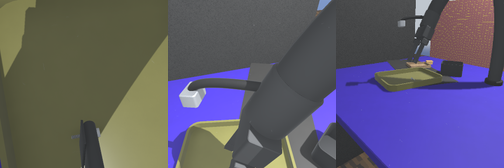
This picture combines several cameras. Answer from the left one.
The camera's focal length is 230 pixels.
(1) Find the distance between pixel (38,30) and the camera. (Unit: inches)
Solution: 10.1 inches.
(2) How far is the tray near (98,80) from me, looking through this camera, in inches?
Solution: 10.1 inches.
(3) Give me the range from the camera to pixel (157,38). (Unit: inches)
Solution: 10.1 inches.
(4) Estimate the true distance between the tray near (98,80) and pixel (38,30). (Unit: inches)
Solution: 3.5 inches.
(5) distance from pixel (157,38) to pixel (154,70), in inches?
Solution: 1.4 inches.
